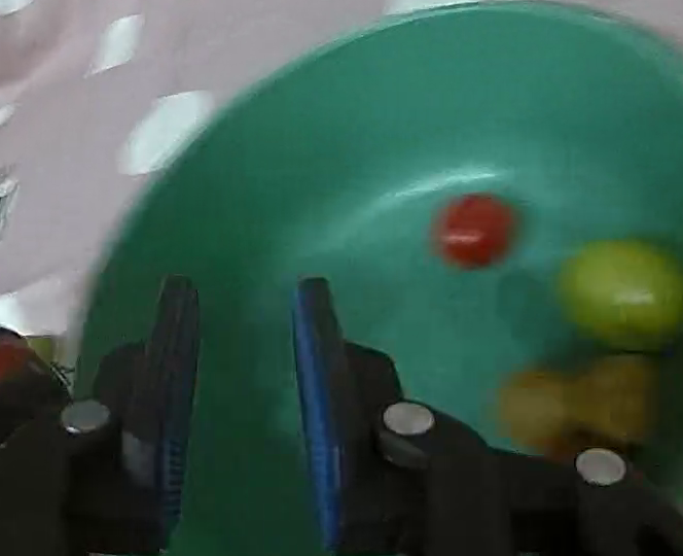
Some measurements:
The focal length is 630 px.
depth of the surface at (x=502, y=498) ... 7.2 centimeters
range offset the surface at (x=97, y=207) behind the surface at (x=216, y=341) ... 15.4 centimeters
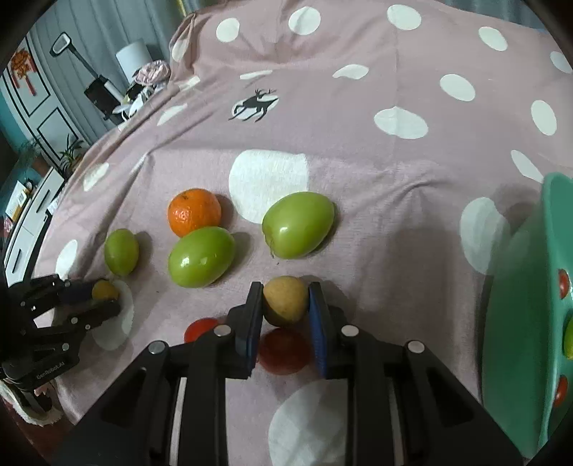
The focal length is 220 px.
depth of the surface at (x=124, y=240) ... 15.2 centimeters
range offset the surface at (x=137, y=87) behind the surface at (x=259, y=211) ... 30.2 centimeters
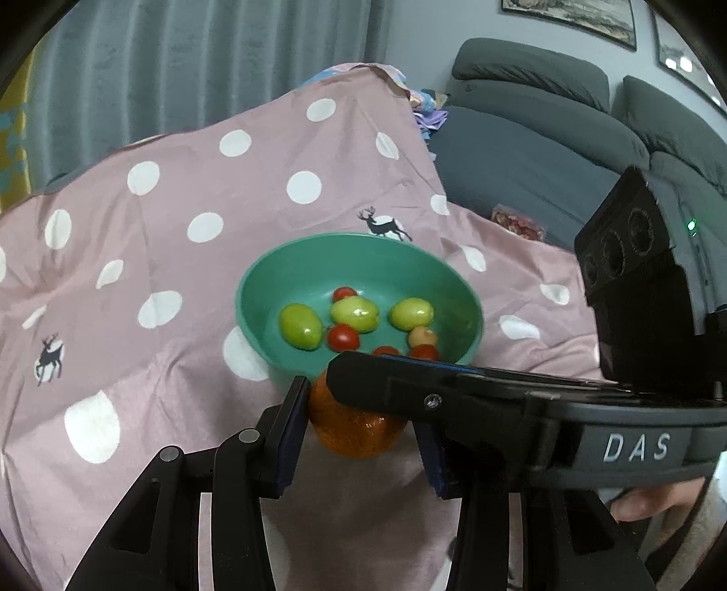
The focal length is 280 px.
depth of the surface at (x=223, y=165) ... 44.4 centimeters
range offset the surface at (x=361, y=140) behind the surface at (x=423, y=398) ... 42.1 centimeters
